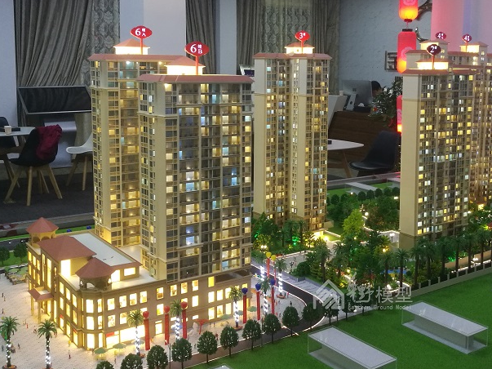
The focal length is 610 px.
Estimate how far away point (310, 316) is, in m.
2.085
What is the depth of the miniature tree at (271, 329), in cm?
201.7
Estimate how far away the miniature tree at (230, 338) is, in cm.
192.8
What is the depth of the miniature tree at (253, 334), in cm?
196.7
